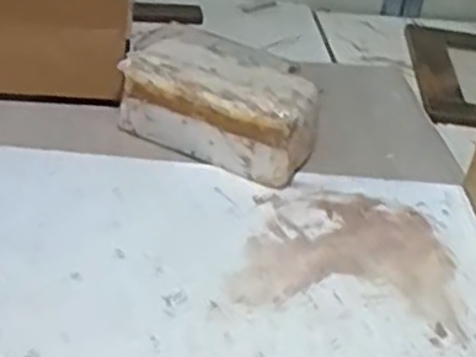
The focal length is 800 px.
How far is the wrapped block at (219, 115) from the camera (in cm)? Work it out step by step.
Opposite edges: (118, 64), (316, 139)
Physical span ~ 26.0 cm
Span in pixels = sqrt((316 - 118)**2 + (139 - 64)**2) = 212 px
Depth = focal length * physical span / span in pixels = 800 * 26.0 / 212 = 98.1 cm
